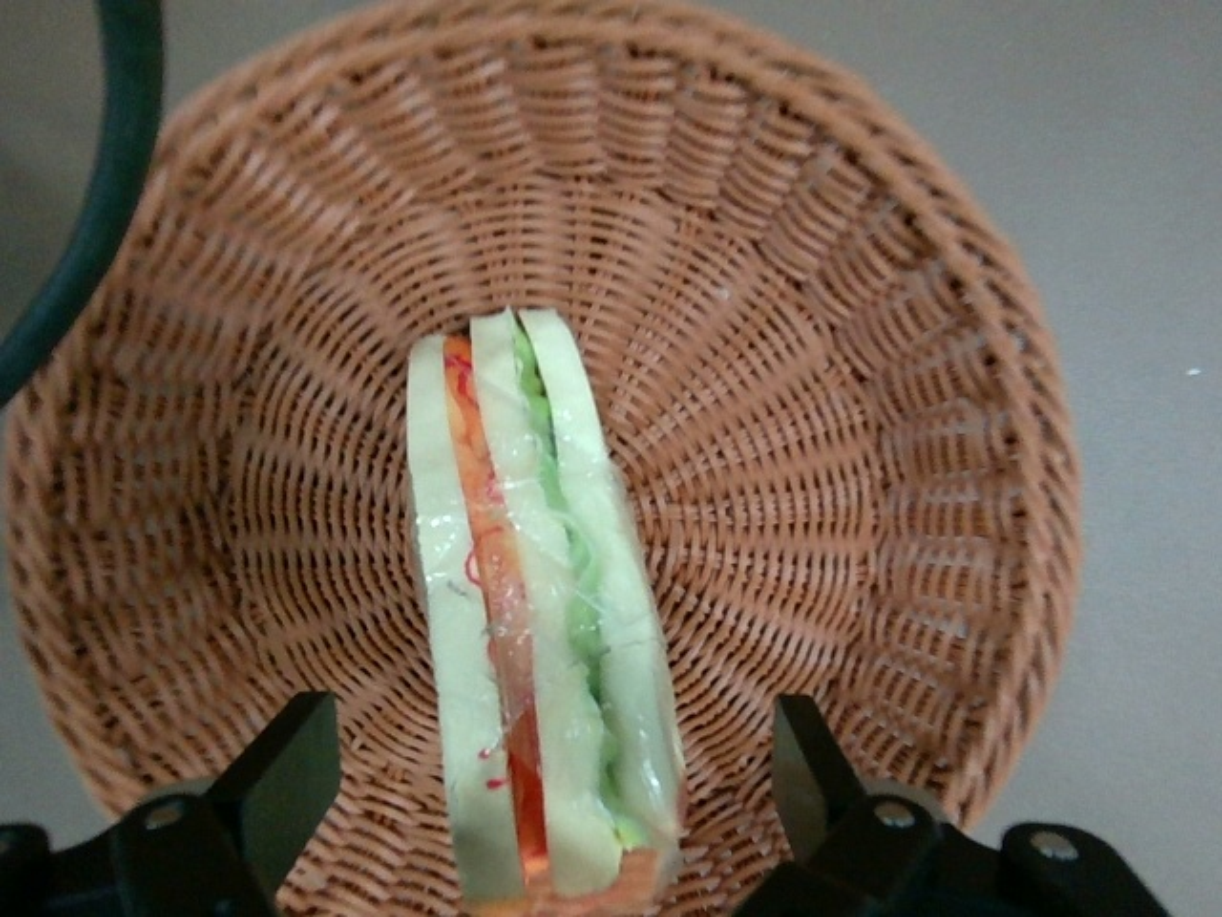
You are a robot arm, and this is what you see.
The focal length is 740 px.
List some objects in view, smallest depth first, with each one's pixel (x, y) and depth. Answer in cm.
wrapped sandwich: [564, 759], 14.9 cm
brown wicker basket: [829, 392], 23.4 cm

